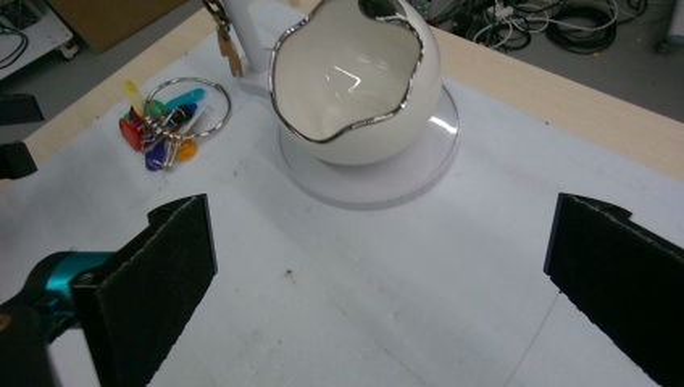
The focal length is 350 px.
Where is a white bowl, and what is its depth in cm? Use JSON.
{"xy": [355, 81], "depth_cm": 32.1}
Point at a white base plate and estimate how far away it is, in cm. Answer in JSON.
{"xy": [376, 186], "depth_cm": 29.0}
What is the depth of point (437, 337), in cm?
24.2
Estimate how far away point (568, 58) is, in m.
1.167
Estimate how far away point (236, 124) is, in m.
0.363
